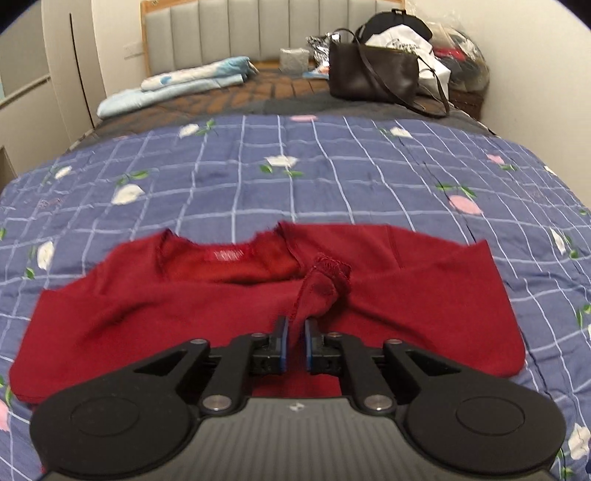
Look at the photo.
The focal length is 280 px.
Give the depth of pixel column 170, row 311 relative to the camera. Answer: Depth: 21.1 cm.
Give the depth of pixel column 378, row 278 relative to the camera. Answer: Depth: 24.5 cm.
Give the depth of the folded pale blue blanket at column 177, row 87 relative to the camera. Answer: Depth: 82.5 cm.
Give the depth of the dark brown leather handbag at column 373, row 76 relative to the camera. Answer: Depth: 66.2 cm.
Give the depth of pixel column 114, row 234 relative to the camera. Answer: Depth: 29.7 cm.
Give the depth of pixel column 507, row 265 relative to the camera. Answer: Depth: 26.6 cm.
